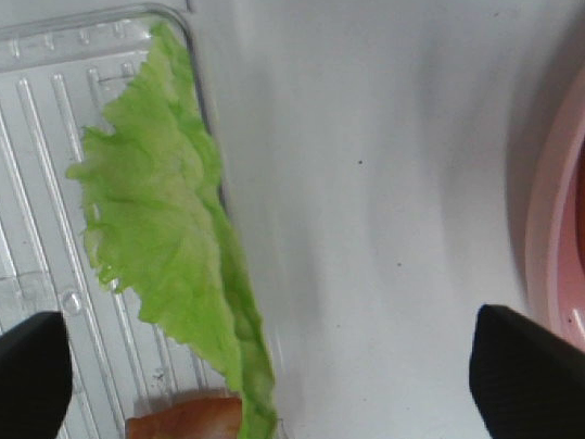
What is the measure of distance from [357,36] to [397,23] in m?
0.013

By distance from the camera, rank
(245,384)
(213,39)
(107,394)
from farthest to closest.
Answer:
(107,394) > (213,39) > (245,384)

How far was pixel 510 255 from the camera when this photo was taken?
0.194 meters

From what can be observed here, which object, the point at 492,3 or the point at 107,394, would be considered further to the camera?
the point at 107,394

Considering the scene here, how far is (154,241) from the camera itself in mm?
169

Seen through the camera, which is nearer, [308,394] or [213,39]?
[213,39]

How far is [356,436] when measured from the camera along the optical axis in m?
0.210

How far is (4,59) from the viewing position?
0.533ft

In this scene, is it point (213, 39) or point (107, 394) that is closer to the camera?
point (213, 39)

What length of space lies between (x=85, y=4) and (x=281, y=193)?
0.085 m

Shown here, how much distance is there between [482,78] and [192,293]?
117 millimetres

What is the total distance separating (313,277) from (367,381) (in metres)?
0.047

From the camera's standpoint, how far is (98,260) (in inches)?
7.04

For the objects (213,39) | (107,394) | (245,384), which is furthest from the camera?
(107,394)

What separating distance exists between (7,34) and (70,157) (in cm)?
4.1

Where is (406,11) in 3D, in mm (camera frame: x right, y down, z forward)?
(36, -65, 169)

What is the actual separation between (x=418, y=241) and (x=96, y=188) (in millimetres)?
110

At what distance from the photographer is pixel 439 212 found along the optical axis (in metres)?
0.188

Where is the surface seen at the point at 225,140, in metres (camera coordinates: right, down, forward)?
(-0.022, -0.026, 0.175)

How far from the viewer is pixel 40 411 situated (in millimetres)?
105

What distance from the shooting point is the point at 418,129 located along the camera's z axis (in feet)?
0.588

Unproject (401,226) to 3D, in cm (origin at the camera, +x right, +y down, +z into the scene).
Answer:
(3.8, 0.2, 18.8)

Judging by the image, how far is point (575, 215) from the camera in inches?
6.88
